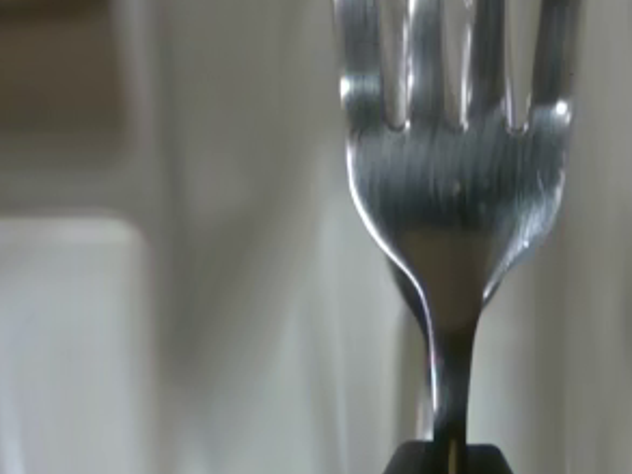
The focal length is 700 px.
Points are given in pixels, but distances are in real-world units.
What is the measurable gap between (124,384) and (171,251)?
36 millimetres

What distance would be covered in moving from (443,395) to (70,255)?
0.353 ft

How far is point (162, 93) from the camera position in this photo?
15.9cm

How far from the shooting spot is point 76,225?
17.1 cm

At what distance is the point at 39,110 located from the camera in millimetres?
169

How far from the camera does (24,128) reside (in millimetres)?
171

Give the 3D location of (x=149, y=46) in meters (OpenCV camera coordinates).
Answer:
(-0.035, -0.041, 0.159)

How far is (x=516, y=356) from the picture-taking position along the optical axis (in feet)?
0.477

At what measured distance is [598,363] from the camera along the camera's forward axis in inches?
5.53

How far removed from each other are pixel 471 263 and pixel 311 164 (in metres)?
0.066

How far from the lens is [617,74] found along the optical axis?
0.130 meters

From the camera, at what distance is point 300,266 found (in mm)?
157

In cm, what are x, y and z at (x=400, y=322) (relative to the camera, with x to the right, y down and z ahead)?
(1.9, 1.9, 15.3)

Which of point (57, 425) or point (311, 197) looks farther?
point (57, 425)

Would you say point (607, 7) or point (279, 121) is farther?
point (279, 121)

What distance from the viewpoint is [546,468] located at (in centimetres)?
14.8

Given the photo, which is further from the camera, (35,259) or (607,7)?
(35,259)

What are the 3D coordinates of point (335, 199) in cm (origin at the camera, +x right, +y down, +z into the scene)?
(0.5, -0.8, 15.2)

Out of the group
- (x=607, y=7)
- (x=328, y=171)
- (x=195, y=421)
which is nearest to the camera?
(x=607, y=7)

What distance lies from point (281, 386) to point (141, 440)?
0.126ft

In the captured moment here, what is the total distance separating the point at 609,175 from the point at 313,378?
7.9 cm

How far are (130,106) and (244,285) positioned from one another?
0.047m

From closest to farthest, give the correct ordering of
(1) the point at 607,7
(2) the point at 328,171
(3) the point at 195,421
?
(1) the point at 607,7 → (2) the point at 328,171 → (3) the point at 195,421
